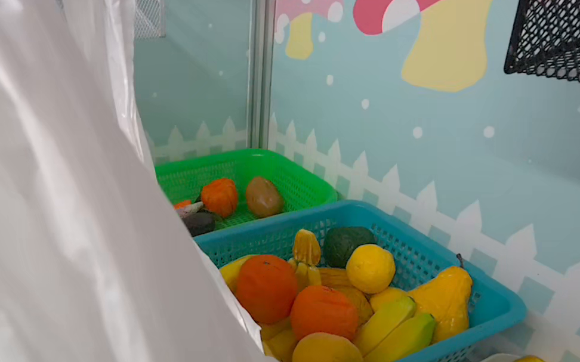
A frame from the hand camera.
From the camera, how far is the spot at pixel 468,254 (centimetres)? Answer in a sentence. It's about 55.9 cm away.
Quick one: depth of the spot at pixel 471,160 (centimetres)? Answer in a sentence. I'd say 54.2 cm.
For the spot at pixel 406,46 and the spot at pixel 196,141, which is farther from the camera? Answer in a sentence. That would be the spot at pixel 196,141.
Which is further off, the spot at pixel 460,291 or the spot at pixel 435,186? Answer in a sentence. The spot at pixel 435,186 is deeper.
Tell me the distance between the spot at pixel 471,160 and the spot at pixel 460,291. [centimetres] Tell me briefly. Roughly 15.3 cm.
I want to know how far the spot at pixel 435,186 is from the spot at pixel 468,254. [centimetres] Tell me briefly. 9.0 cm
